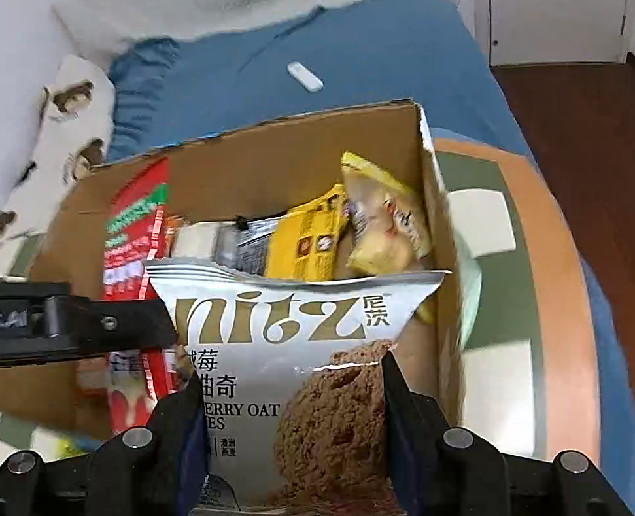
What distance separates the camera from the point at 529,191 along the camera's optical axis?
1.058ft

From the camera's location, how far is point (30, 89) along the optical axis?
1125 millimetres

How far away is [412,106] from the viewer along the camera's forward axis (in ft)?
0.911

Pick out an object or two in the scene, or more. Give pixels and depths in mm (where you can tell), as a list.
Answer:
- silver oat cookie packet [291,369]: 105 mm
- blue sheet [364,74]: 1032 mm
- yellow pack [387,218]: 274 mm
- red packet [135,231]

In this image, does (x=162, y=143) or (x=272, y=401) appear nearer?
(x=272, y=401)

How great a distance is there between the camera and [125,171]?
34.8 cm

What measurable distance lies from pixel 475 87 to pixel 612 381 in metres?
0.890

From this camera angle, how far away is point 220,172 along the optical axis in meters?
0.344

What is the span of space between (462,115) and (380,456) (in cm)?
92.8

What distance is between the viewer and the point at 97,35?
1.313 metres

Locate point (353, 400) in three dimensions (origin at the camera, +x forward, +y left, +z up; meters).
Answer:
(0.099, -0.009, -0.037)

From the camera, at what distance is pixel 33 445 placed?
31.8 cm

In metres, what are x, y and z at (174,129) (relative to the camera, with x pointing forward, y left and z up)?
(1.112, 0.424, 0.383)

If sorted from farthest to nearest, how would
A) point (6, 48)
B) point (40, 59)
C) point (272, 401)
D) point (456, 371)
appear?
point (40, 59)
point (6, 48)
point (456, 371)
point (272, 401)

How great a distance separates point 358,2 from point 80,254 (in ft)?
4.420

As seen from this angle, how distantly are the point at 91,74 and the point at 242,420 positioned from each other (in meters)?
1.553

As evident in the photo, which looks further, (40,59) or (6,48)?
(40,59)

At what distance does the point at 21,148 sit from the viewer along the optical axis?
1100mm
